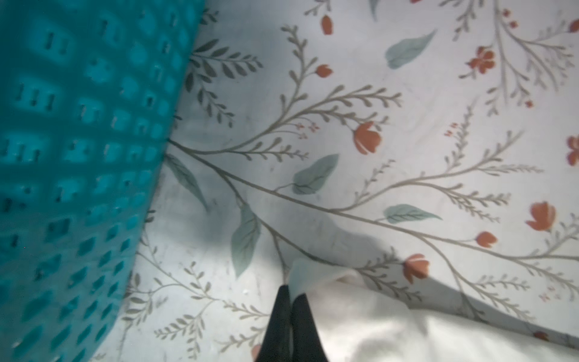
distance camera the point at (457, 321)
113 millimetres
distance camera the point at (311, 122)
114 millimetres
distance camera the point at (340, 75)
113 millimetres
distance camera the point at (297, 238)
116 millimetres
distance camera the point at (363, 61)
113 millimetres
